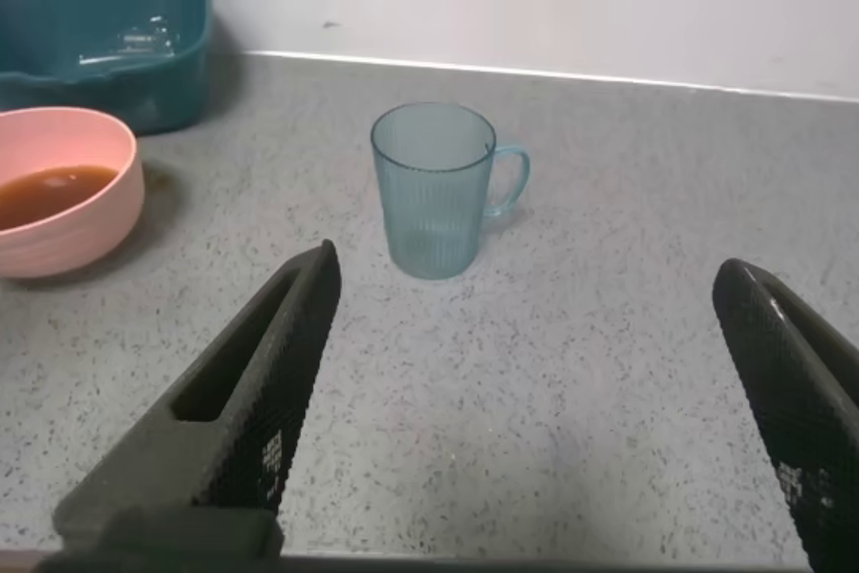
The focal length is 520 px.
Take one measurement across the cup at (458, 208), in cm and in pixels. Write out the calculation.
Real size ≈ 12.3 cm
Opposite edges: (442, 103), (468, 266)
Apparent size = √((468 − 442)² + (266 − 103)²) = 165 px
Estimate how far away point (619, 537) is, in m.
0.289
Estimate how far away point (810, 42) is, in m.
0.615
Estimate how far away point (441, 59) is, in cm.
63.9
